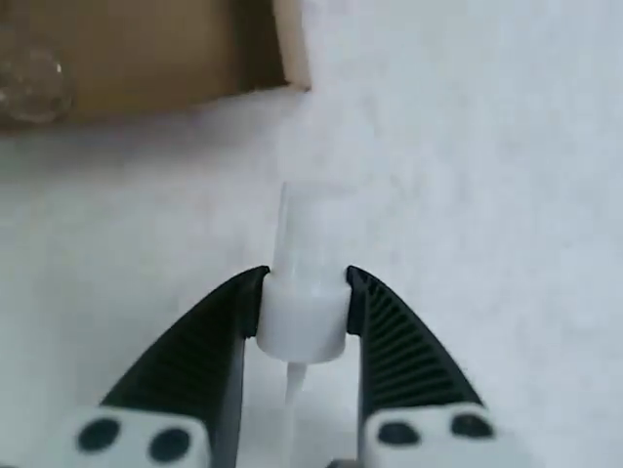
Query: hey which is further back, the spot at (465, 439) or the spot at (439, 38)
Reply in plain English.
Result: The spot at (439, 38) lies farther out.
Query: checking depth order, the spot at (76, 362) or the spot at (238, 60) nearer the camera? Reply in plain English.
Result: The spot at (238, 60), by the look of it.
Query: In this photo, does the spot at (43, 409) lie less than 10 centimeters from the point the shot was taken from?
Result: no
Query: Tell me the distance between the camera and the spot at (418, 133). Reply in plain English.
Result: The spot at (418, 133) sits about 20 centimeters away.
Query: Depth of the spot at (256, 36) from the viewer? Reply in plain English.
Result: Somewhere near 19 centimeters.
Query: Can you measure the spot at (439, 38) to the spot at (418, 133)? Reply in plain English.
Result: The distance is about 4 centimeters.
